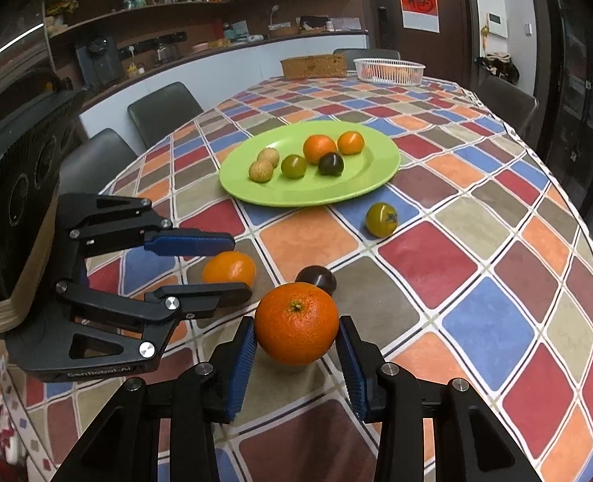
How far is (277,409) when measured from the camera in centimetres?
11.8

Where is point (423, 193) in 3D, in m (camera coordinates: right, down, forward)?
(0.134, -0.052, 0.232)

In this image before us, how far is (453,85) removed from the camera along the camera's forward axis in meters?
0.694

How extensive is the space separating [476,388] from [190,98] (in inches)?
55.11

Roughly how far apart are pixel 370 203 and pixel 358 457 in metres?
0.210

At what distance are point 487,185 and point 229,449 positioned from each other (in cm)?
36.0

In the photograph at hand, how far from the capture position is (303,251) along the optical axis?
0.655 ft

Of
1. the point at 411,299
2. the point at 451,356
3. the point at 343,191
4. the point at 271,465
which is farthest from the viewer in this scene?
the point at 343,191

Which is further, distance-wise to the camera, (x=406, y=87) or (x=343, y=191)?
(x=406, y=87)

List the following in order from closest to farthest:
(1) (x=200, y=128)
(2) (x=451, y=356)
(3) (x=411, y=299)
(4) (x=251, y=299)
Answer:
(2) (x=451, y=356) → (3) (x=411, y=299) → (4) (x=251, y=299) → (1) (x=200, y=128)

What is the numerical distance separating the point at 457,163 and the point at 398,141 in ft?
0.312

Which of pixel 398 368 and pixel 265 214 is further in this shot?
pixel 265 214

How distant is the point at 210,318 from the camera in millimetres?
168

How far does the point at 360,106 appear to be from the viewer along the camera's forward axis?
18.27 inches

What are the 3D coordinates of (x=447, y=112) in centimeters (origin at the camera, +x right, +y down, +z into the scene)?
(34.1, -30.0, 42.9)

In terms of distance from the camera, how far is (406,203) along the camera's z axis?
22.4 centimetres

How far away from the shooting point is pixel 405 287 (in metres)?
0.162

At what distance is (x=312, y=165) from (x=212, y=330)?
0.707 feet

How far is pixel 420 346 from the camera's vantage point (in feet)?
0.428

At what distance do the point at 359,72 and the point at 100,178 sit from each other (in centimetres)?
99.5

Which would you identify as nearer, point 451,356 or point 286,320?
point 286,320

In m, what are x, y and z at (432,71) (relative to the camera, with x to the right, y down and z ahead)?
(1.232, -1.576, 1.602)

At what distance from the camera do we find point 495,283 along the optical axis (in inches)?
5.81
